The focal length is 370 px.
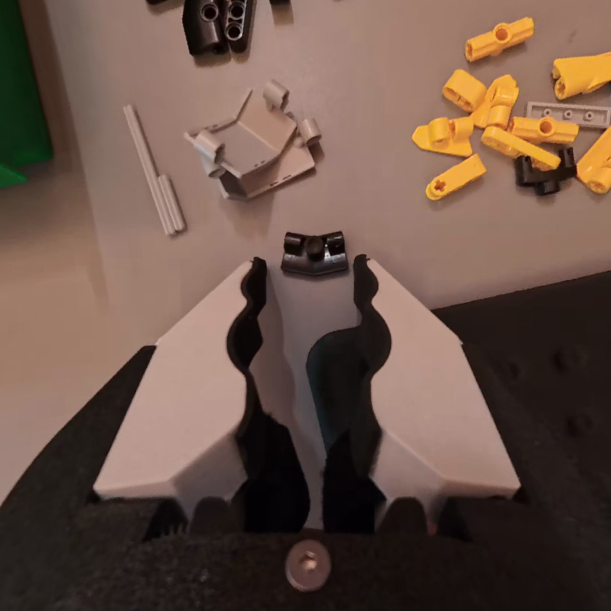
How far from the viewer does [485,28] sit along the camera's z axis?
14.7cm

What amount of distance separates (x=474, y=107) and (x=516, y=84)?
20 mm

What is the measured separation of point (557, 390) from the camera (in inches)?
5.05

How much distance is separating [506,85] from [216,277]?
0.138 meters

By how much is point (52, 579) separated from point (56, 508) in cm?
1.1

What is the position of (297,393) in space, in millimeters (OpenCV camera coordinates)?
(-3, 37, 157)

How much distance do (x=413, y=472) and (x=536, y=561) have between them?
21 millimetres

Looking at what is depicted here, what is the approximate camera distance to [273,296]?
0.157 metres

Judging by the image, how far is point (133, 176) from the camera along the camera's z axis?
0.159m

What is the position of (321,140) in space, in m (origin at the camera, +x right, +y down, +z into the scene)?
(0.007, -0.068, 0.154)

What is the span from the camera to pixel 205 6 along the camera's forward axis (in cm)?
14.7

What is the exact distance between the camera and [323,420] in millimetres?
143

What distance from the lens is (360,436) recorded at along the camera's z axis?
13.5cm

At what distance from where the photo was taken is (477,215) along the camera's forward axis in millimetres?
150

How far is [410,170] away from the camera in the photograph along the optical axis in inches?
5.96

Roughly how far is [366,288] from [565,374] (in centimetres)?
7.7

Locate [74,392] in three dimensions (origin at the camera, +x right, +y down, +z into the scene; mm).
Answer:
(-100, 37, 164)
